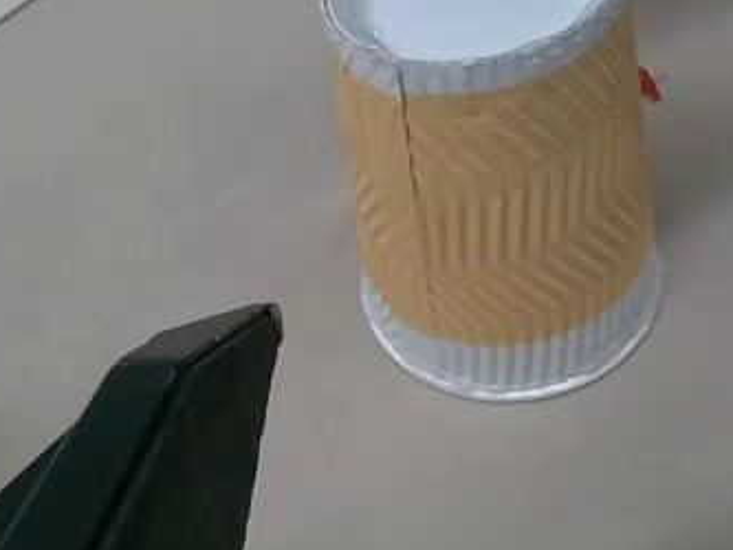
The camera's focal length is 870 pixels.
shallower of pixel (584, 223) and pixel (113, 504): pixel (113, 504)
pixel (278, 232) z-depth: 24.9 centimetres
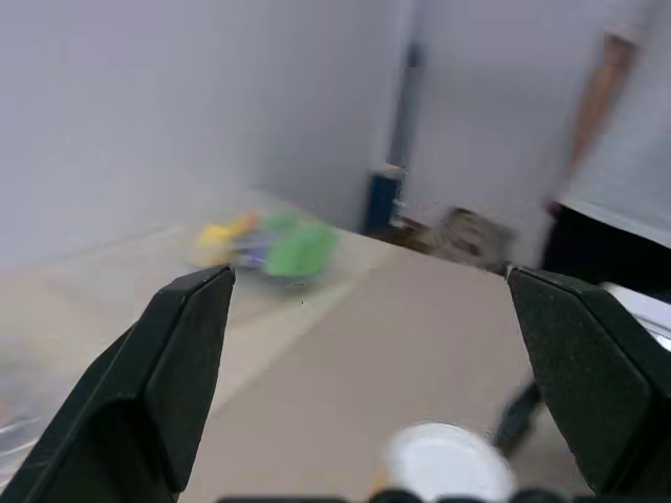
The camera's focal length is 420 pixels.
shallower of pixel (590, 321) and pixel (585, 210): pixel (590, 321)
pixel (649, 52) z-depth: 83.4 centimetres
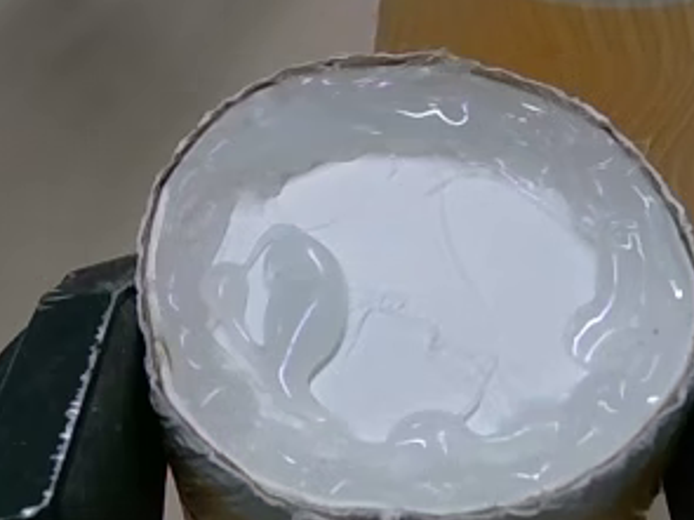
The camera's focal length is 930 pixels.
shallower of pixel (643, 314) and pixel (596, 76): pixel (643, 314)
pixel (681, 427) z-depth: 8.3 centimetres
